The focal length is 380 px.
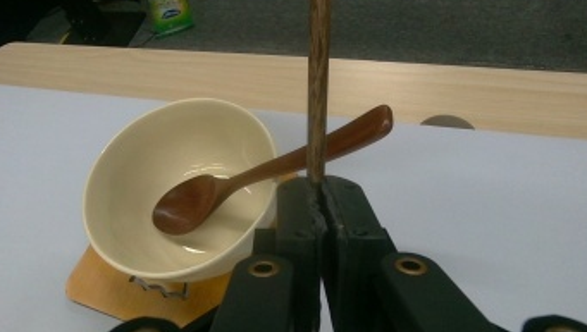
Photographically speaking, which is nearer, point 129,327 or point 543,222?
point 129,327

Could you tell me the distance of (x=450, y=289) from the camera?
64 millimetres

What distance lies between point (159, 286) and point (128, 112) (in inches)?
7.01

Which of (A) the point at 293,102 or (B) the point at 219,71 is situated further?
(B) the point at 219,71

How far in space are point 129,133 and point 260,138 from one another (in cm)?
8.9

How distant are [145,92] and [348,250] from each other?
37.2 cm

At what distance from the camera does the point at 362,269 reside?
7.6 centimetres

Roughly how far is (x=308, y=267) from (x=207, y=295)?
0.613 feet

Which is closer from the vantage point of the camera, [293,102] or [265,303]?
[265,303]

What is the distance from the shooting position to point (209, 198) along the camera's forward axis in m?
0.236

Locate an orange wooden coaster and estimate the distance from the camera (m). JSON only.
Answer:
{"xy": [102, 288], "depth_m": 0.255}

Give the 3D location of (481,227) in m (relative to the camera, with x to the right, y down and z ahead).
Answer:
(0.124, 0.041, 0.249)

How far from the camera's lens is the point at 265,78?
1.248 ft

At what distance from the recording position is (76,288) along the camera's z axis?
10.13 inches

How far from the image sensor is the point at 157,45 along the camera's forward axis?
144.9 cm

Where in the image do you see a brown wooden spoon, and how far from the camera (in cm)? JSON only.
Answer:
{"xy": [262, 172], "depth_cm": 20.7}

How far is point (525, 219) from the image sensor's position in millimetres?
247

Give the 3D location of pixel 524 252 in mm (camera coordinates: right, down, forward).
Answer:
(145, 54, 237)

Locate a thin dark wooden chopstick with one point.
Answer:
[317,69]

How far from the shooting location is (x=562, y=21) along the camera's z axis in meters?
1.261
